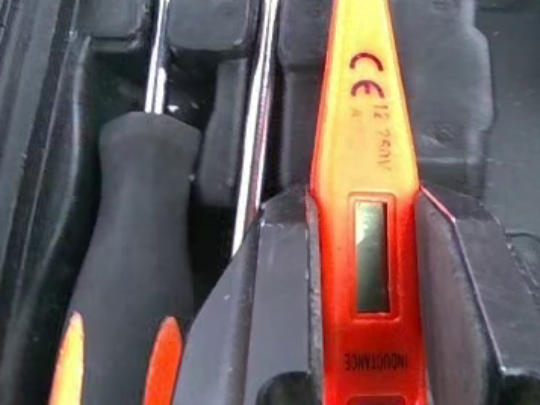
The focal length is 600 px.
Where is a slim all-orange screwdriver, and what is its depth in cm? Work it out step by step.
Location: (369, 218)
Endpoints: (312, 180), (417, 176)
Size in the image = sqrt((417 - 312)**2 + (180 - 176)**2) = 105 px
True size ~ 1.7 cm
Distance from the camera = focal length * true size / size in the image = 600 * 1.7 / 105 = 9.7 cm
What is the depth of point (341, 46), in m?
0.099
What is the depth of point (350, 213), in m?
0.091
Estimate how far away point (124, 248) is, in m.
0.106
